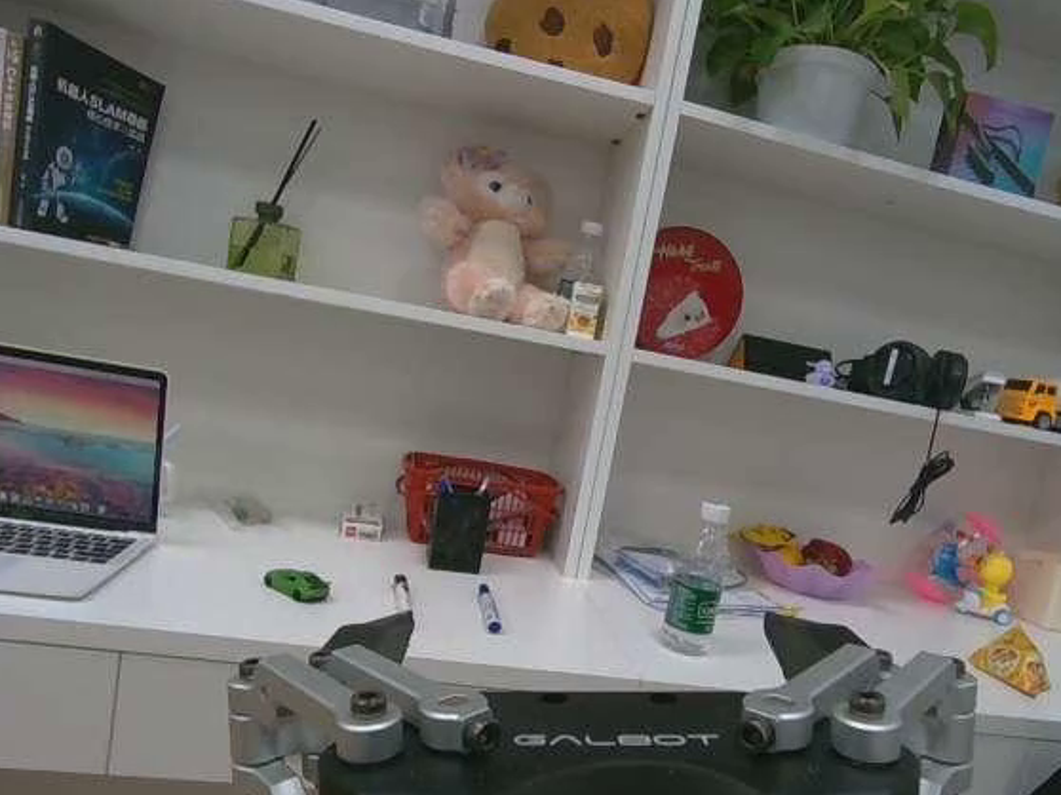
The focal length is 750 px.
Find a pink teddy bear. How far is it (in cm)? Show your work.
Position in the image: (489, 217)
Opposite edges: (430, 238), (544, 238)
Apparent span = 544 - 430 = 114 px
Actual span ≈ 17.0 cm
Distance from the camera = focal length · actual span / apparent span = 750 · 17.0 / 114 = 111.8 cm
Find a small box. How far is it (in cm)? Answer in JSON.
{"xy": [1054, 594], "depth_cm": 122.6}
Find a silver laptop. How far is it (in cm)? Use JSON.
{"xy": [57, 432], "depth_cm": 79.1}
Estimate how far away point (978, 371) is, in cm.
132.5
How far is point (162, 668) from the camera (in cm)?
65.0
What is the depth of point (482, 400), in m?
1.178
